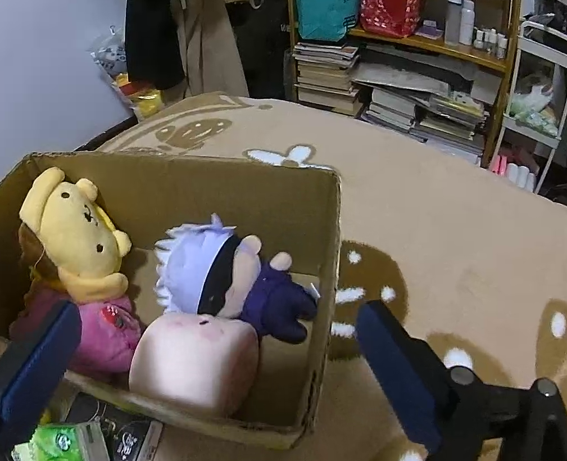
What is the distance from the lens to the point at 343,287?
279mm

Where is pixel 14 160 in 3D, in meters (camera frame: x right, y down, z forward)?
(-0.894, -0.227, 0.892)

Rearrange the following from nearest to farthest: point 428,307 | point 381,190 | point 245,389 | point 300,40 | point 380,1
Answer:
point 245,389, point 428,307, point 381,190, point 380,1, point 300,40

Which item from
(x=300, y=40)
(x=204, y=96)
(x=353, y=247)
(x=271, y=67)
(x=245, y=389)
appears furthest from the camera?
(x=271, y=67)

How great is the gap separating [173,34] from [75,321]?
42.11 inches

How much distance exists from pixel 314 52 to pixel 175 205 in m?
0.910

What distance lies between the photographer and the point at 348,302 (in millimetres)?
269

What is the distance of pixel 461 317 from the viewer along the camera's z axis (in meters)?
0.256

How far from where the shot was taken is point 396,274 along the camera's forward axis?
28.8cm

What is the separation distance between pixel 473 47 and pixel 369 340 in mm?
1079

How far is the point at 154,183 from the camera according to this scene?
0.742 ft

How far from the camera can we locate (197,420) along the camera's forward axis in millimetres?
114

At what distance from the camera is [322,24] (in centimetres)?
87.8

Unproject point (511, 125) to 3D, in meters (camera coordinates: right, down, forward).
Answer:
(0.664, -0.274, 0.799)

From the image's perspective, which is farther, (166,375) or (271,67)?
(271,67)

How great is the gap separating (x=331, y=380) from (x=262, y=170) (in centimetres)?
15.0

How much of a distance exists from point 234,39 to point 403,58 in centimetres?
54.0

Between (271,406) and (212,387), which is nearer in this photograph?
(212,387)

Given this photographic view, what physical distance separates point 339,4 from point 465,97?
46.9 centimetres

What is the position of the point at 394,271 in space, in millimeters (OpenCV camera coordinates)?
(97, 36, 289)

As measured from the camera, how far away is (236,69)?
1037 millimetres

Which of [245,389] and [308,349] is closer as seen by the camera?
[245,389]

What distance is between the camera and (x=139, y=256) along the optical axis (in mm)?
287
